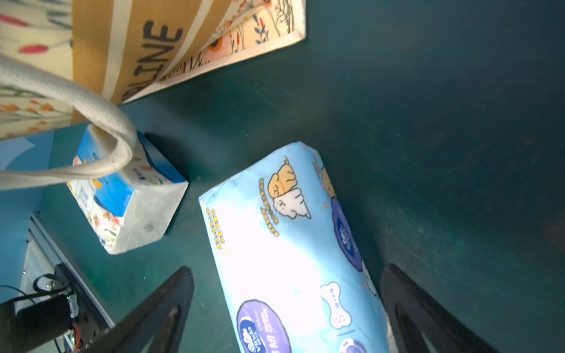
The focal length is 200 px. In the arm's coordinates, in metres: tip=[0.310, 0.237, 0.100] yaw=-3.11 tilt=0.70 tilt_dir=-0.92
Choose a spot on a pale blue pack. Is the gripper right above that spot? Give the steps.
Pale blue pack: at (290, 244)
Going straight down, the gripper lands at: (303, 262)
Error right in the picture ~ -0.008 m
Error up in the picture ~ 0.009 m
Picture right, in the arm's axes = (cos(yaw), sin(yaw)) = (cos(-3.11), sin(-3.11)) = (-1.000, -0.032)
Picture up, in the arm's axes = (-sin(yaw), cos(yaw)) = (0.032, -1.000)
Move = error right * picture right + error up * picture up = -0.008 * (-1.000, -0.032) + 0.009 * (0.032, -1.000) = (0.008, -0.009) m
Target = tip + move = (0.310, 0.237) + (0.008, -0.009) = (0.318, 0.228) m
Distance to move = sqrt(0.008**2 + (-0.009)**2) = 0.012 m
Lined up (within 0.02 m)? 0.012 < 0.02, so yes
